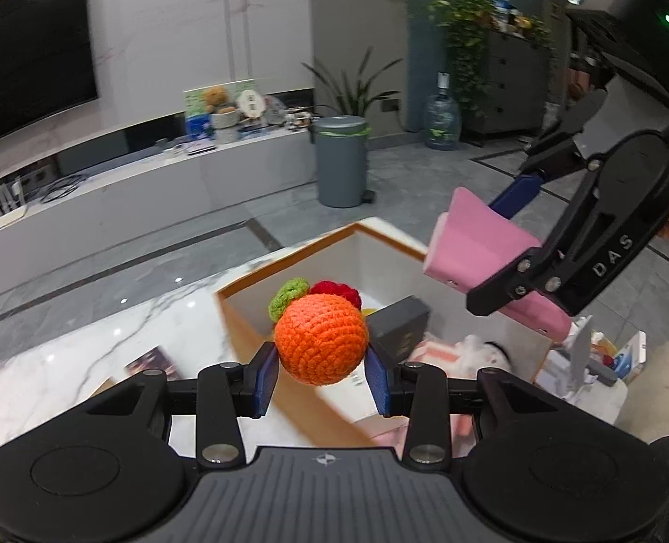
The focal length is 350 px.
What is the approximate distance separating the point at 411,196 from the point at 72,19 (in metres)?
1.89

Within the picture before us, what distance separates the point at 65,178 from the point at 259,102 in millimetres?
1105

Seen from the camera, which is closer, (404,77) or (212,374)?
(212,374)

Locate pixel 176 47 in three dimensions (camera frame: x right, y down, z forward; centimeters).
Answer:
(-76.9, -109.5, 134.7)

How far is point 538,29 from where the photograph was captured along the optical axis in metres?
2.29

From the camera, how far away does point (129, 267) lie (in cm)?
130.4

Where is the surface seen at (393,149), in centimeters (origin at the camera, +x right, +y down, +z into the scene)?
(42.5, -87.1, 239.8)

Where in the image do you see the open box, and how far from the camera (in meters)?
(386, 253), 0.451 meters

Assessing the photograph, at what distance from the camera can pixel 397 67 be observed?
2100 millimetres

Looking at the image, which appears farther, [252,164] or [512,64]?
[512,64]

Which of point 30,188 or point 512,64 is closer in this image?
point 30,188

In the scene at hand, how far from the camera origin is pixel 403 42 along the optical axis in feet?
6.59

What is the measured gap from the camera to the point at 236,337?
360 millimetres

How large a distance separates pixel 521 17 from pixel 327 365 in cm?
354.3

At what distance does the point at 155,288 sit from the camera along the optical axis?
1196mm

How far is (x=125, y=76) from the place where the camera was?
128.1 centimetres

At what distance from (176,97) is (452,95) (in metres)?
1.96

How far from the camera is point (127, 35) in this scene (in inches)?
46.21
